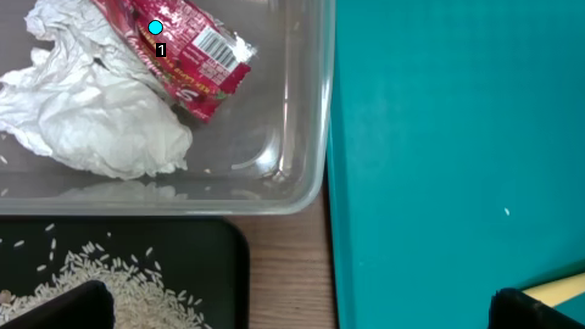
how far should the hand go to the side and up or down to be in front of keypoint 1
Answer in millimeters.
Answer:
left by 90 / up by 41
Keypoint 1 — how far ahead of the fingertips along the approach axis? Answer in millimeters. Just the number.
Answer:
184
